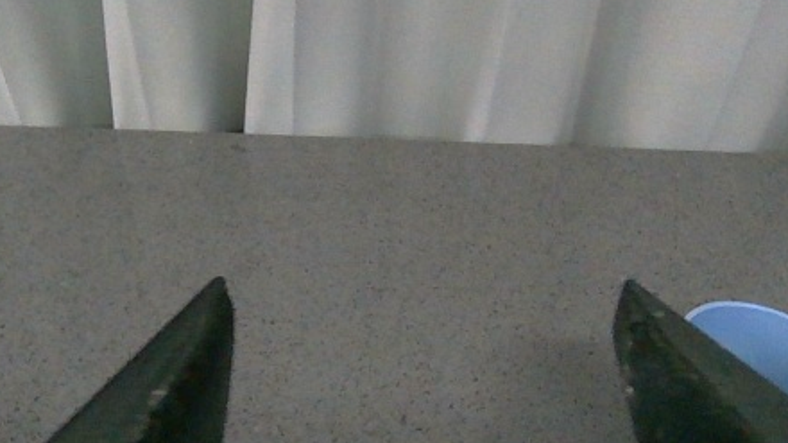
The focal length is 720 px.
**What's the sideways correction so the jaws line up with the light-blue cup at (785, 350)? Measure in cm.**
19.1 cm to the right.

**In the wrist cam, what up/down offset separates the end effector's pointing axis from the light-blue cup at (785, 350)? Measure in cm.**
17.1 cm down.

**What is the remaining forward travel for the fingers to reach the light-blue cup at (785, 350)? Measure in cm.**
~15.8 cm.

